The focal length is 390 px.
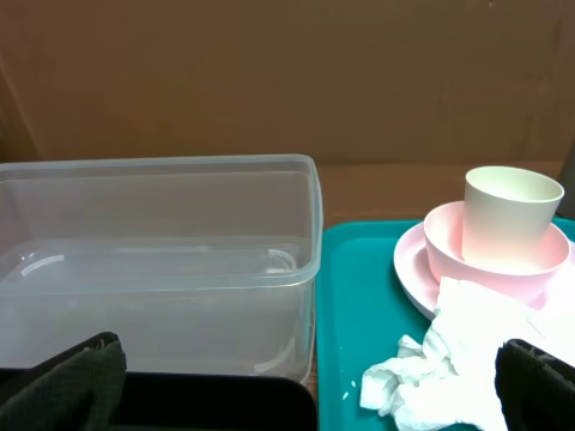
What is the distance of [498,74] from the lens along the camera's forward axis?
528mm

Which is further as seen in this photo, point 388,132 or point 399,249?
point 388,132

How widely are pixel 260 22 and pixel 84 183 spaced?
30.7 cm

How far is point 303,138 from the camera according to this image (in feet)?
1.96

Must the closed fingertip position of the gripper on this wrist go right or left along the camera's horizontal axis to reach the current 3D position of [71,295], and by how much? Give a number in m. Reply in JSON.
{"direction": "left", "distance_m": 0.129}

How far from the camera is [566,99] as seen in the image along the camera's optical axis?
0.54m

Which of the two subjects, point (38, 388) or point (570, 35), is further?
point (570, 35)

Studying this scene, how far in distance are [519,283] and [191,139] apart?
1.620 ft

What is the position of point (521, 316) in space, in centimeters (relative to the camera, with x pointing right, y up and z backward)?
(16.5, -7.2, -26.2)

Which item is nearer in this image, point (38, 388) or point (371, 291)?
point (38, 388)

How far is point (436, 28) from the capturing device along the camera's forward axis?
0.50 meters

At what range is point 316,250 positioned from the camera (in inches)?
9.09

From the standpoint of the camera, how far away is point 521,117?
558mm

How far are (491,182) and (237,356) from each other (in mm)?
258

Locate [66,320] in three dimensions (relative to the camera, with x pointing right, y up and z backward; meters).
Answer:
(-0.143, -0.068, -0.260)

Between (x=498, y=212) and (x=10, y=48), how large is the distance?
0.66 metres

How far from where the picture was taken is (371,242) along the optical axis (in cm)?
41.8

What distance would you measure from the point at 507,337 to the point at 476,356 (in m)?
0.03

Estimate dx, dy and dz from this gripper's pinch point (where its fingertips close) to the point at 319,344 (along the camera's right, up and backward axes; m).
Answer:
(0.018, -0.062, -0.193)

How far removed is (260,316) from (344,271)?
0.505ft

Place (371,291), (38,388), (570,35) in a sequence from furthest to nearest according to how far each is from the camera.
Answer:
(570,35)
(371,291)
(38,388)

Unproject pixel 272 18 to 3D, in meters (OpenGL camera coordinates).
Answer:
(-0.019, 0.260, -0.514)

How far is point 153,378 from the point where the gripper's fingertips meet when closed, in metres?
0.18

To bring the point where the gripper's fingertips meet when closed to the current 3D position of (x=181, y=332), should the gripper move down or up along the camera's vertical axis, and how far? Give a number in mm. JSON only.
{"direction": "down", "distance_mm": 41}

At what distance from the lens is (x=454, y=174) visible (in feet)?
1.81

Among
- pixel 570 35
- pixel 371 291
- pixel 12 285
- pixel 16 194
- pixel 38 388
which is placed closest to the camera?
pixel 38 388

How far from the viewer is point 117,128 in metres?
0.61
